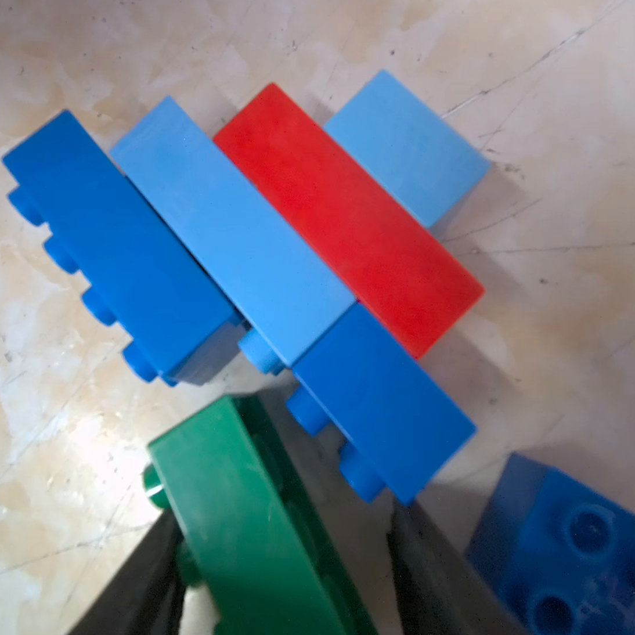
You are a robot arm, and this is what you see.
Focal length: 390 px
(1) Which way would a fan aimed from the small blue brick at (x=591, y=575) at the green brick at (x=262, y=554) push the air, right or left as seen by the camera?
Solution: Left
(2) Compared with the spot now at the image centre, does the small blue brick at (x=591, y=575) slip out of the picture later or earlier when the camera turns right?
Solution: Later
